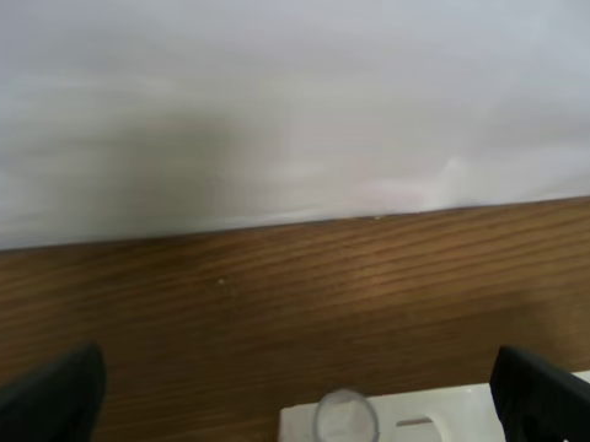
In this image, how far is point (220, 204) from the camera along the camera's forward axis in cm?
25.8

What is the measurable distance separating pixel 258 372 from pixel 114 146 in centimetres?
14.7

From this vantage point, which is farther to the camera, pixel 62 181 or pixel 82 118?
pixel 62 181

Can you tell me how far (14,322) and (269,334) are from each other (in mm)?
154

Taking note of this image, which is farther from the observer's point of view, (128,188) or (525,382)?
(128,188)

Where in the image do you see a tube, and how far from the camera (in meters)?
(347, 419), 0.212 meters

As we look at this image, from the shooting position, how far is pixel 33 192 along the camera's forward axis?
226 mm

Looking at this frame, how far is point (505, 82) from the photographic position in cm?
20.5

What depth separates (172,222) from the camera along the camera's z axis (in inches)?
10.56

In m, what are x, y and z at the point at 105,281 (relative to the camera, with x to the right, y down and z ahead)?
(-0.121, 0.039, 0.254)

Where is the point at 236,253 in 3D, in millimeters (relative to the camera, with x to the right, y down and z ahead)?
(-39, 22, 270)

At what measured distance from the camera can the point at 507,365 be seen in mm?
92

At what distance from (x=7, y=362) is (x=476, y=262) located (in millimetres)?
299

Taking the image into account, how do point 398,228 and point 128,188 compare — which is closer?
point 128,188

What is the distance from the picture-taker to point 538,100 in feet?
0.719

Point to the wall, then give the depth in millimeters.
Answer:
(304, 100), 196 millimeters

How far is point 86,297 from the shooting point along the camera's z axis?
0.248 metres

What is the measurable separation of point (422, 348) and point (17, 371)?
234 millimetres

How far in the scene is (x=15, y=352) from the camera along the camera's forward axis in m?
0.228
